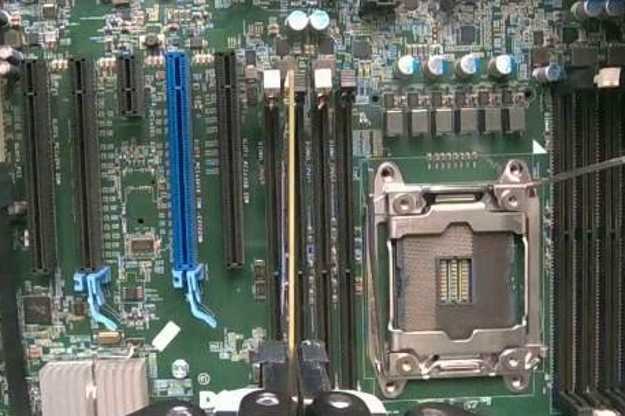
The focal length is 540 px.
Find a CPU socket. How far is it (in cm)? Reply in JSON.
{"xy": [456, 296], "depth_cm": 23.5}
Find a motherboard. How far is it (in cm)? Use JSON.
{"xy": [192, 118], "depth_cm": 23.2}
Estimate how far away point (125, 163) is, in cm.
23.4
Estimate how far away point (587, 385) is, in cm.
23.6
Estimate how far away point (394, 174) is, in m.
0.234
